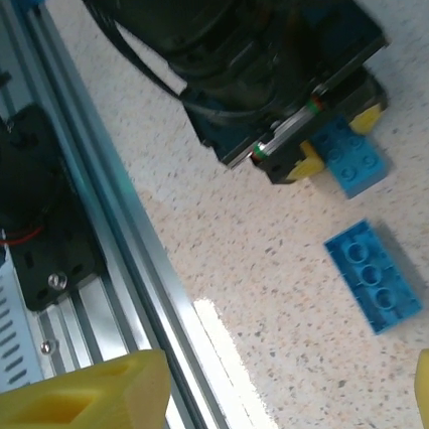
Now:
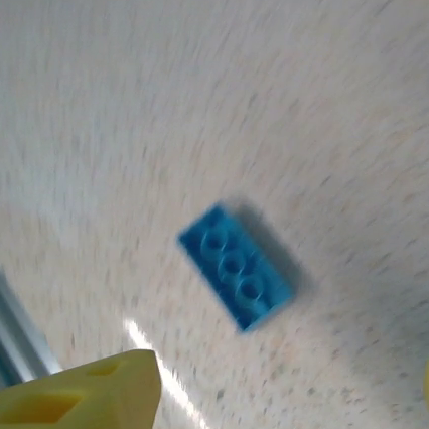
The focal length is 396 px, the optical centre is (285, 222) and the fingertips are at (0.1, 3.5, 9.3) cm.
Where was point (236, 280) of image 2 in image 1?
[372, 290]
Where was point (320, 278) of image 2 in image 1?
out of view
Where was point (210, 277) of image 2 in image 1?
[349, 283]
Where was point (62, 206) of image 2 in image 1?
[218, 204]
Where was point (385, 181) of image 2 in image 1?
out of view
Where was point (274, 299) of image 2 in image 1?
[404, 312]
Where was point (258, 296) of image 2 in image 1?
[390, 307]
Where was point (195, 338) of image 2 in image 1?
[324, 333]
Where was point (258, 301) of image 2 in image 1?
[389, 311]
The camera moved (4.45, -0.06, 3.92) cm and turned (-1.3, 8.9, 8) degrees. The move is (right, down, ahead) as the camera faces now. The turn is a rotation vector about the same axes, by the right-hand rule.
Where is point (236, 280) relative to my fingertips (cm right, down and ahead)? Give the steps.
In image 1: (372, 290)
Lens distortion: small
With the camera's turn undone = (372, 290) rotated by (1.3, -8.9, -8) degrees = (317, 271)
Parallax in x = 317 − 236 = 81 px
Pixels from centre = 317 − 285 = 32 px
Depth = (focal length × move right − pixels from centre × move ahead) ÷ parallax = (396 × 4.45 − 32 × 3.92) ÷ 81 = (1762.2 − 125.44) ÷ 81 = 1636.76 ÷ 81 = 20.2 cm
Right of the camera = (x − centre x) × depth ÷ focal length = (236 − 285) × 20.2 ÷ 396 = -2.5 cm
Down from the camera = (y − centre y) × depth ÷ focal length = (280 − 222) × 20.2 ÷ 396 = 3.0 cm
From the fingertips = (right, down, depth) − fingertips = (-2.5, 3.0, 20.2) − (0.1, 3.5, 9.3) = (-2.6, -0.5, 10.9) cm
Would the fingertips close on that exact spot? no
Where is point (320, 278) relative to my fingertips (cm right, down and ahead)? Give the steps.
In image 1: out of view, so can't triangulate
Depth by eye ≈ 21.6 cm
Right of the camera = (x − centre x) × depth ÷ focal length = (320 − 285) × 21.6 ÷ 396 = 1.9 cm
Down from the camera = (y − centre y) × depth ÷ focal length = (278 − 222) × 21.6 ÷ 396 = 3.1 cm
From the fingertips = (right, down, depth) − fingertips = (1.9, 3.1, 21.6) − (0.1, 3.5, 9.3) = (1.8, -0.4, 12.3) cm
Would the fingertips close on that exact spot? no
